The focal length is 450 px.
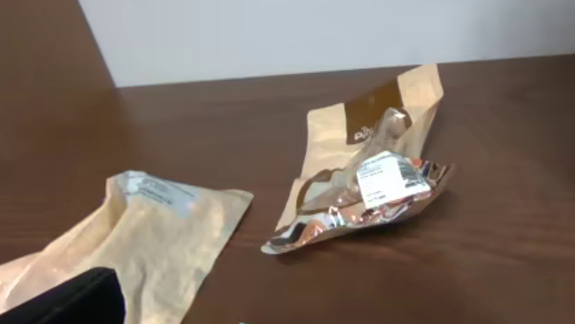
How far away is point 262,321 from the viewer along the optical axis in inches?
12.24

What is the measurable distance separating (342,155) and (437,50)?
24.8cm

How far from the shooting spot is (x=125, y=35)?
2.328 ft

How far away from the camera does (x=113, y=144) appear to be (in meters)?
0.592

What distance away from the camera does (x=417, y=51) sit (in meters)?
0.590

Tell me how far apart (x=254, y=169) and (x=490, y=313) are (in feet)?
0.887

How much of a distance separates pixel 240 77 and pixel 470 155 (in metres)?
0.397

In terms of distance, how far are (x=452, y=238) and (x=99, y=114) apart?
560 mm

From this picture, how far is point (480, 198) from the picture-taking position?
1.170ft

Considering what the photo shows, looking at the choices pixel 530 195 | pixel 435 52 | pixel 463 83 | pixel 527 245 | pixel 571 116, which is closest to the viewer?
pixel 527 245

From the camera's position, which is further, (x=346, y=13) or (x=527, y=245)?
(x=346, y=13)

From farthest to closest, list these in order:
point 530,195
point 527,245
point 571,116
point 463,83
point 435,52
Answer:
point 435,52, point 463,83, point 571,116, point 530,195, point 527,245

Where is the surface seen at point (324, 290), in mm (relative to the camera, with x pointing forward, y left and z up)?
(320, -27, -90)

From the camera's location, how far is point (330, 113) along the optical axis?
49.9cm

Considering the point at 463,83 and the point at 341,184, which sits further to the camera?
the point at 463,83

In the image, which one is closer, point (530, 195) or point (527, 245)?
point (527, 245)

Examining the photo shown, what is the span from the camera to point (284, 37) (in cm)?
63.5

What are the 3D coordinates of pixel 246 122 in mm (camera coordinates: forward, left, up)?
(562, 50, 49)

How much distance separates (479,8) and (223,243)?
1.392 ft

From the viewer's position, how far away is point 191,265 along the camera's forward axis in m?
0.364

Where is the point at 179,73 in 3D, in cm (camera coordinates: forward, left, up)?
(72.4, 17.0, 14.2)

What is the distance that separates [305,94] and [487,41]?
251 mm

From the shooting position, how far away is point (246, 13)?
2.070 ft
